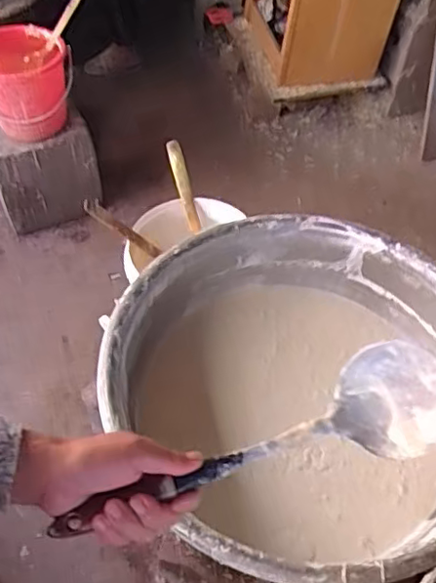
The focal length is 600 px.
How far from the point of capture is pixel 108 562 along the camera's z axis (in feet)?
4.429

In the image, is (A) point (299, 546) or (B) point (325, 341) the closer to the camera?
(A) point (299, 546)

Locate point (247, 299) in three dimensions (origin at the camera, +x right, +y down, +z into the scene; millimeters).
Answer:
(49, 15, 1025)

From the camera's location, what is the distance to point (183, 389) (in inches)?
40.86

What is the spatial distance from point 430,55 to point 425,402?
210.1 centimetres

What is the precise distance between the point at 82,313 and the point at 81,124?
21.59 inches

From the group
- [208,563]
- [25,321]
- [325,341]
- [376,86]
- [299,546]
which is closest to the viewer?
[299,546]

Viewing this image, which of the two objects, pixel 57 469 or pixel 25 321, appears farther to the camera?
pixel 25 321

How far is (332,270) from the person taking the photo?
107.7 cm

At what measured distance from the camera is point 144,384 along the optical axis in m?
1.037

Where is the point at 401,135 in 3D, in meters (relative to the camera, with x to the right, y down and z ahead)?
(0.671, -0.566, 2.307)

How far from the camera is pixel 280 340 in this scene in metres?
1.011

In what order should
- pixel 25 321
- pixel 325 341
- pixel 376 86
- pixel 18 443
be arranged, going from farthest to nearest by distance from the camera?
pixel 376 86 → pixel 25 321 → pixel 325 341 → pixel 18 443

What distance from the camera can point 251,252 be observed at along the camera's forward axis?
41.35 inches

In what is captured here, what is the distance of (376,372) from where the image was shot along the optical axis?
0.508 m

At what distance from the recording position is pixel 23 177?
173.0 cm

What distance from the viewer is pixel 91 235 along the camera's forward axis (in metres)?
1.925

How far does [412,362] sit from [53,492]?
0.303 meters

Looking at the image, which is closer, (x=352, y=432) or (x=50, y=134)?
(x=352, y=432)

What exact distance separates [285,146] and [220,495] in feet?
5.361

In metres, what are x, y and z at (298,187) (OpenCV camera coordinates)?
(0.263, -0.333, 2.025)

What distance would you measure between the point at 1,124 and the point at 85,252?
16.66 inches

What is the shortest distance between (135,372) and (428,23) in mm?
1801
